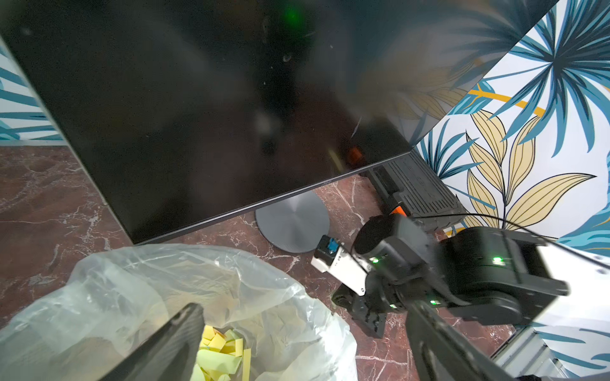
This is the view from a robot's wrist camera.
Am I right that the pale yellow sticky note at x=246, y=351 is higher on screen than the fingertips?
no
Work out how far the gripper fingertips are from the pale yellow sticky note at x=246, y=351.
10.6 in
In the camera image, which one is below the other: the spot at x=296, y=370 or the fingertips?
the spot at x=296, y=370
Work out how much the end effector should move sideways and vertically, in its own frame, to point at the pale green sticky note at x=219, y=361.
left by 4.7 in, down by 9.8 in
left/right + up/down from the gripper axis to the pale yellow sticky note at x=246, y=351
left by 3.2 in, down by 9.2 in
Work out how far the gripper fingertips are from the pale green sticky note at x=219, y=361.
11.6 in
